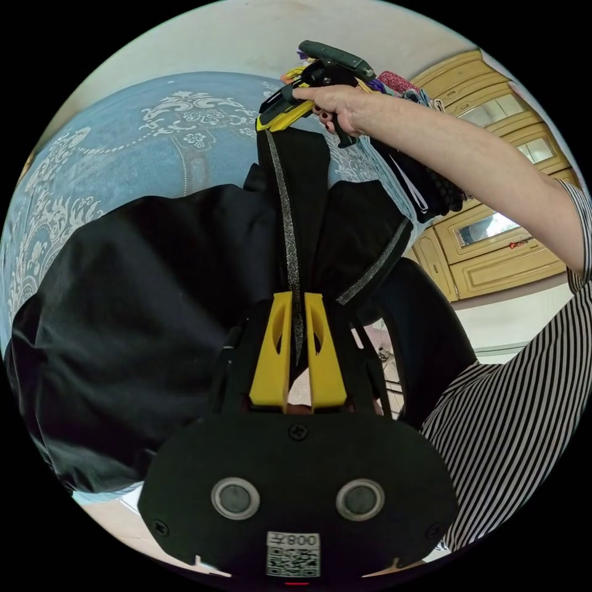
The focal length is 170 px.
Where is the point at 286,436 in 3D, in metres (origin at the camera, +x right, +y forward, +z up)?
(-0.004, 0.047, -0.044)

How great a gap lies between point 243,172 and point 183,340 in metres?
0.38

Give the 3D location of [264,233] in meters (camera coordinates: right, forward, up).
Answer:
(-0.060, 0.292, 0.122)

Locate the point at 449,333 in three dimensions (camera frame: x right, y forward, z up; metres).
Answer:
(0.500, 0.437, -0.102)

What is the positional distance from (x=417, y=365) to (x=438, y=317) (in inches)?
6.95

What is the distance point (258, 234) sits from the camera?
0.944 feet

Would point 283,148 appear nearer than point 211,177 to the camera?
No

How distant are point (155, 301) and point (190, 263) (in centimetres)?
7.5

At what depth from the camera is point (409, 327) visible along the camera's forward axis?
1.727ft

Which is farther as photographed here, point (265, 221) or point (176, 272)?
point (265, 221)

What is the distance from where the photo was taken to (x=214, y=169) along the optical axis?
0.30 meters

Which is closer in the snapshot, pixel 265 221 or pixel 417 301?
pixel 265 221

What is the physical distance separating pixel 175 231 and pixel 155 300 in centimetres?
11.0

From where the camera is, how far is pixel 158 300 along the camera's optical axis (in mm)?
198

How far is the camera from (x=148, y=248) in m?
0.19

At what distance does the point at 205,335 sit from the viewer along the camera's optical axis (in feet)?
0.74

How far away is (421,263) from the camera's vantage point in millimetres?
2074

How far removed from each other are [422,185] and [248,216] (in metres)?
0.82

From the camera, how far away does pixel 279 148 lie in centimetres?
37.4

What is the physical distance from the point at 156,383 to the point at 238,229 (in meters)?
0.27

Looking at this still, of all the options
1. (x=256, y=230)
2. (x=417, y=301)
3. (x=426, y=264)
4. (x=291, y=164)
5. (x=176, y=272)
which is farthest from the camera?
(x=426, y=264)

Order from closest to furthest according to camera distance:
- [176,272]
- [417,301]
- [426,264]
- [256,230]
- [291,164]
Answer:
[176,272]
[256,230]
[291,164]
[417,301]
[426,264]

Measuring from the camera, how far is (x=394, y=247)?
0.53m
